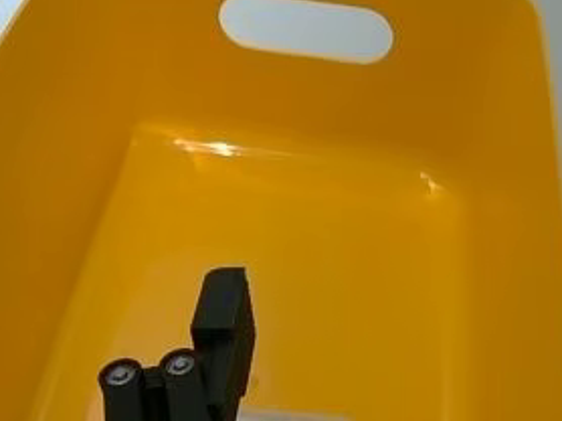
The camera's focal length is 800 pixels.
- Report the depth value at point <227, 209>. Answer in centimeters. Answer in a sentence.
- Point <227, 209> is at a depth of 39.1 centimeters.
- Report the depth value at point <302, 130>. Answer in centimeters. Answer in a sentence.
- Point <302, 130> is at a depth of 40.9 centimeters.
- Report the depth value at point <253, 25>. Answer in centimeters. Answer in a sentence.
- Point <253, 25> is at a depth of 49.5 centimeters.
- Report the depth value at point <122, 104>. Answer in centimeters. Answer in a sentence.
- Point <122, 104> is at a depth of 39.5 centimeters.
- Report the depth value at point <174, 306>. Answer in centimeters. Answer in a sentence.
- Point <174, 306> is at a depth of 35.7 centimeters.
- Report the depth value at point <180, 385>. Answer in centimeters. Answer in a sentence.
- Point <180, 385> is at a depth of 15.6 centimeters.
